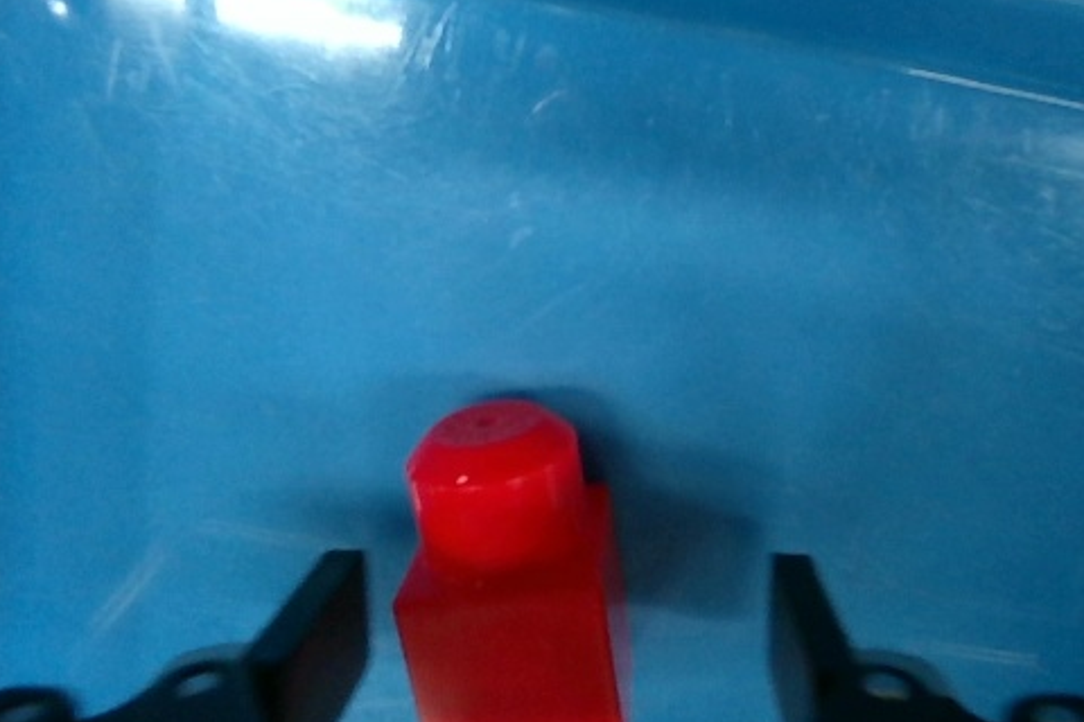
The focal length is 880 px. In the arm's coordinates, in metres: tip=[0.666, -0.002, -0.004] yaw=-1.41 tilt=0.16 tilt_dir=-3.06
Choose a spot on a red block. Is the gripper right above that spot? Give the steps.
Red block: pixel (506, 603)
Going straight down, the gripper lands at: (566, 622)
Error right in the picture ≈ -0.005 m
Error up in the picture ≈ 0.028 m
Picture right, in the arm's axes = (cos(yaw), sin(yaw)) = (cos(-1.41), sin(-1.41)) = (0.160, -0.987)
Picture up, in the arm's axes = (-sin(yaw), cos(yaw)) = (0.987, 0.160)
Move = error right × picture right + error up × picture up = -0.005 × (0.160, -0.987) + 0.028 × (0.987, 0.160) = (0.027, 0.009) m
Target = tip + move = (0.666, -0.002) + (0.027, 0.009) = (0.693, 0.007) m
Distance to move = √(0.027² + 0.009²) = 0.028 m
Lined up (within 0.02 m)? 0.028 ≥ 0.02, so no
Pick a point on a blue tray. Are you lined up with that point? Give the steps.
Blue tray: pixel (355, 89)
Going straight down, the gripper lands at: (566, 622)
Error right in the picture ≈ -0.029 m
Error up in the picture ≈ 0.098 m
Picture right, in the arm's axes = (cos(yaw), sin(yaw)) = (cos(-1.41), sin(-1.41)) = (0.160, -0.987)
Picture up, in the arm's axes = (-sin(yaw), cos(yaw)) = (0.987, 0.160)
Move = error right × picture right + error up × picture up = -0.029 × (0.160, -0.987) + 0.098 × (0.987, 0.160) = (0.092, 0.044) m
Target = tip + move = (0.666, -0.002) + (0.092, 0.044) = (0.758, 0.042) m
Distance to move = √(0.092² + 0.044²) = 0.102 m
Lined up (within 0.02 m)? 0.102 ≥ 0.02, so no
